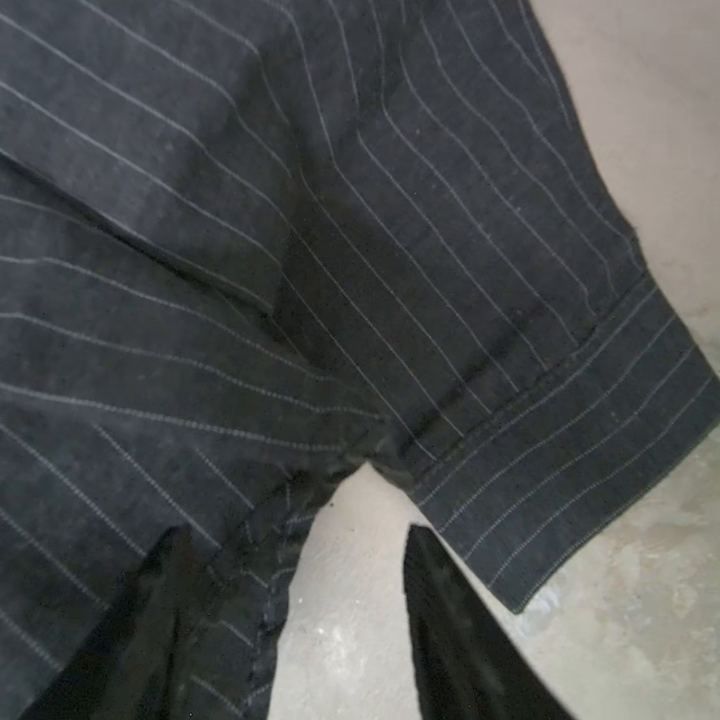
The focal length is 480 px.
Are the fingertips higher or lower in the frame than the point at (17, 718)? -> Higher.
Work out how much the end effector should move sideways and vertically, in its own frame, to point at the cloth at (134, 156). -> Left by 3.6cm and up by 6.4cm.
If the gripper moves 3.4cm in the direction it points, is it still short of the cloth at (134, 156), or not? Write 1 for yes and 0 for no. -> 1
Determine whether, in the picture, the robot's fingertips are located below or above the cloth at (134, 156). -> Below.
